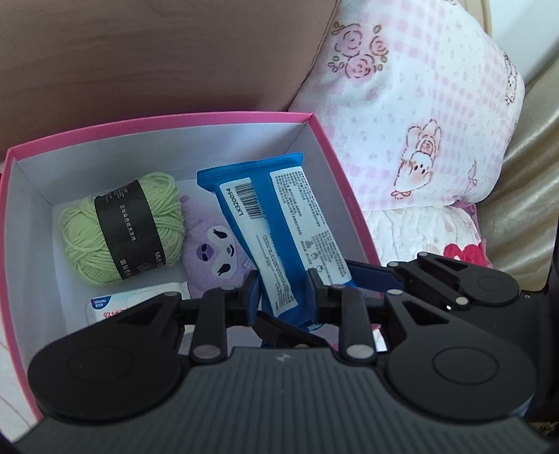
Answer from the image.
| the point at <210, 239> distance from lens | 223mm |
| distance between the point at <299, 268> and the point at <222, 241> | 94mm |
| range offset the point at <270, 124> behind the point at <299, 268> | 74mm |
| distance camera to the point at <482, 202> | 691mm |
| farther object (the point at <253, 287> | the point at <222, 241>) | the point at <222, 241> |
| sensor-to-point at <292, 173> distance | 172mm |
